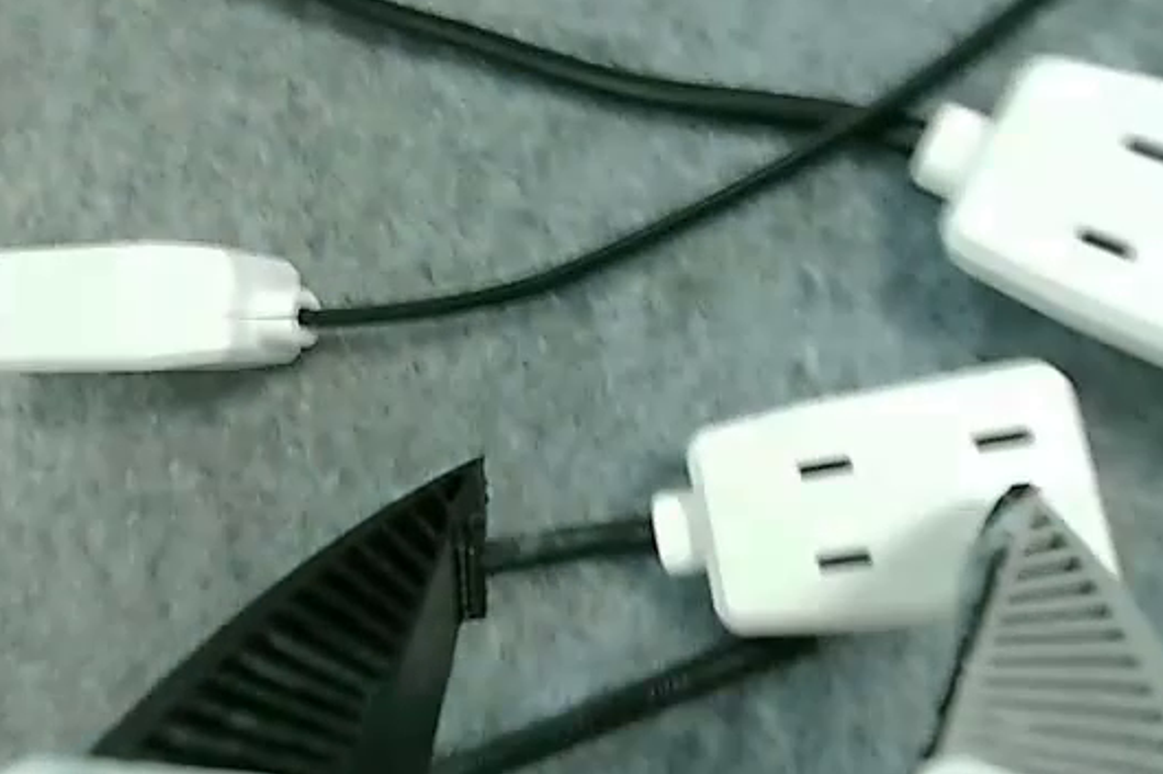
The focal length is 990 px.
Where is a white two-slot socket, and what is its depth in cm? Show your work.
Position in the image: (828, 518)
Endpoints: (662, 557), (1090, 461)
Span in the image = sqrt((1090 - 662)^2 + (557 - 461)^2) = 439 px
True span ≈ 5.5 cm
Distance = focal length * true span / span in the image = 990 * 5.5 / 439 = 12.4 cm
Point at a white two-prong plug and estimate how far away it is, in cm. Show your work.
Position in the image: (1091, 196)
Endpoints: (1057, 319), (1160, 79)
Span in the image = sqrt((1160 - 1057)^2 + (319 - 79)^2) = 261 px
True span ≈ 3.1 cm
Distance = focal length * true span / span in the image = 990 * 3.1 / 261 = 11.8 cm
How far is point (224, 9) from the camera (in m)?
0.189
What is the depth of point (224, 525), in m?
0.186
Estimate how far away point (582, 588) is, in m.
0.161
